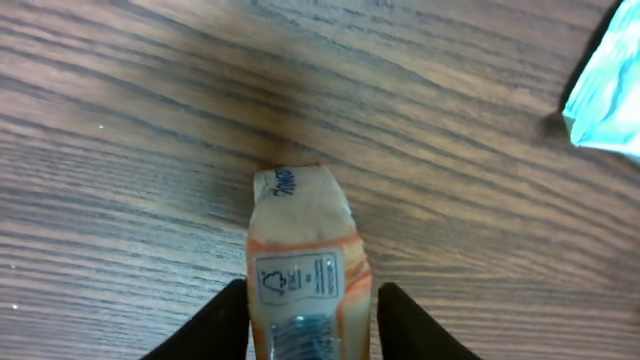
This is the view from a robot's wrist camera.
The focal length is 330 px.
Give the sideways, vertical and forward/back distances from the fingertips to the teal packet at <601, 113>. Report lengths in inches. Positive means right and up and forward.
+3.8, +1.8, +1.5
The gripper tips — how far from the barcode at <305, 341>? Report lengths in inches.
1.0
